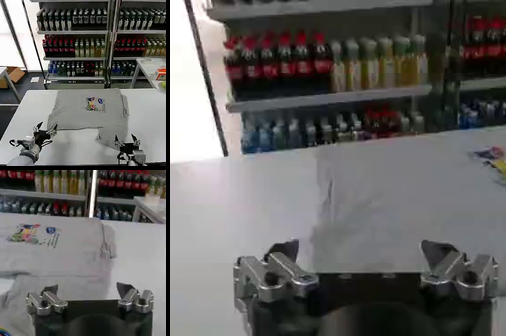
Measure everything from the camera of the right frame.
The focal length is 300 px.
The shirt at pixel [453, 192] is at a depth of forty-one centimetres.
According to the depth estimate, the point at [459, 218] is thirty-six centimetres from the camera.
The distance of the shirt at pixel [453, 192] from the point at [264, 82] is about one hundred five centimetres.
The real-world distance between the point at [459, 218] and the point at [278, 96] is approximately one hundred five centimetres.
